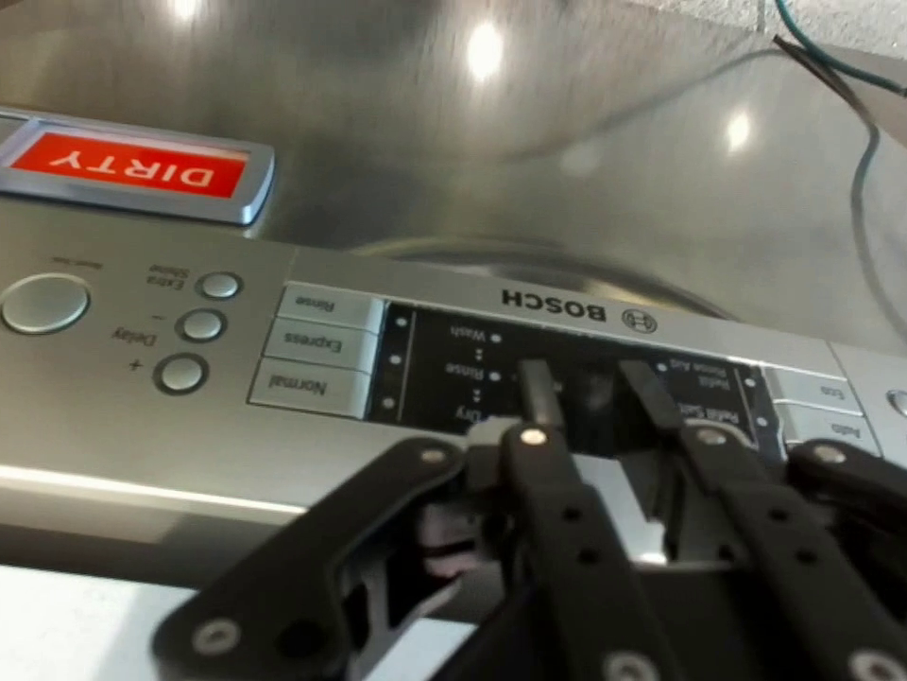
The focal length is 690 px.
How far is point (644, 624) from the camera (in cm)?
7.4
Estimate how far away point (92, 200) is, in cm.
22.7
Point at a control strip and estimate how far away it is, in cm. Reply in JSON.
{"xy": [69, 407], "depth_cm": 16.7}
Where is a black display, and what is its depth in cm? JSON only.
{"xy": [437, 349], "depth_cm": 19.8}
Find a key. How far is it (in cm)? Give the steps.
Position in the image: (319, 347)
Edges: (269, 336), (373, 353)
Size in pixels = √((373 − 269)² + (353 − 336)²) = 105 px
True size ≈ 2.8 cm
Distance = focal length × true size / size in pixels = 690 × 2.8 / 105 = 18.4 cm
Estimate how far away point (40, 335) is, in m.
0.178
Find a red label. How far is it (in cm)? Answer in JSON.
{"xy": [129, 164], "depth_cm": 24.7}
